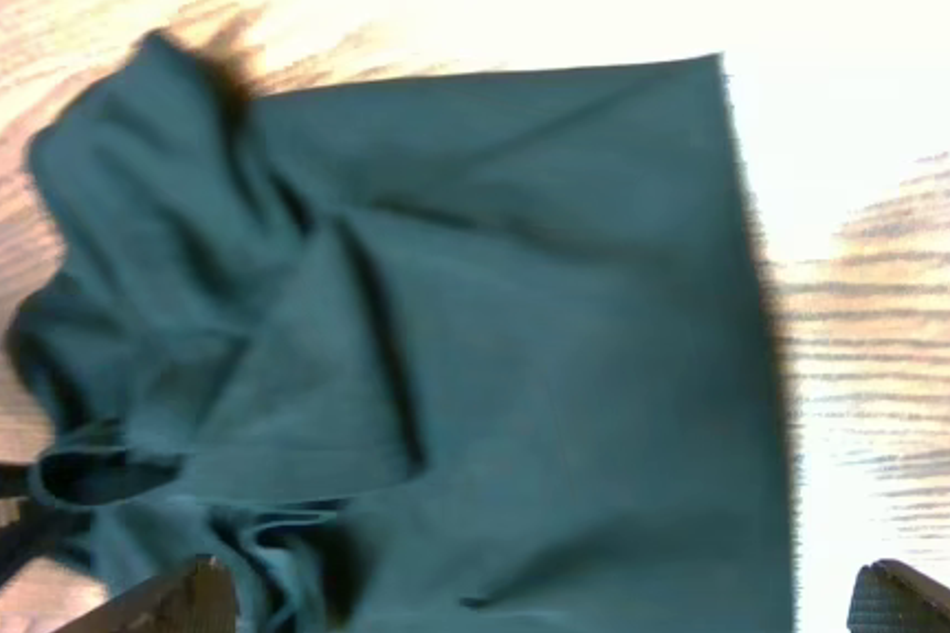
In which direction and by how much should the end effector translate sideways to align with the black garment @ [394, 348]?
Roughly 2.3 inches left for the black garment.

From the fingertips, how far forward (along the gripper axis) is the black garment?
Something like 7.2 inches.

